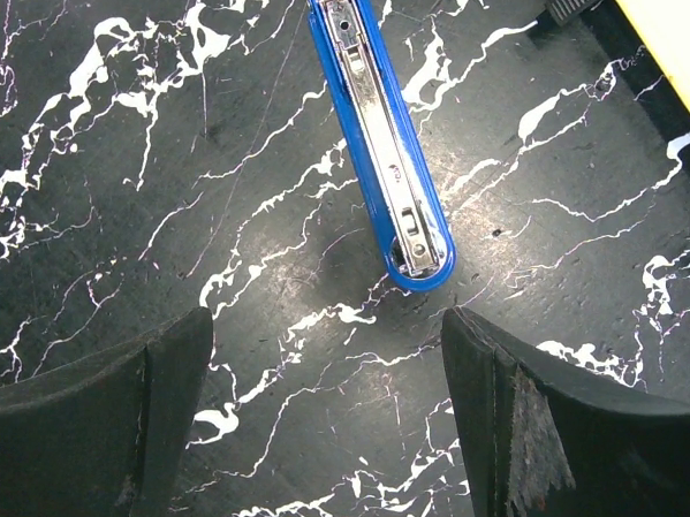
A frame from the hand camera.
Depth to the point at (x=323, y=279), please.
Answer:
That's 248 mm.
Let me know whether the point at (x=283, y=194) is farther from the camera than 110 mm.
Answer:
yes
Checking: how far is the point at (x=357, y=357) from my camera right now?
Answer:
The depth is 251 mm.
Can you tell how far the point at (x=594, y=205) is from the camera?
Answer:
About 228 mm.
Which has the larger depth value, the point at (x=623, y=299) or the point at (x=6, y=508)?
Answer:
The point at (x=623, y=299), I'd say.
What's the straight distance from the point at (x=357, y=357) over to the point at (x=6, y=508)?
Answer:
approx 198 mm
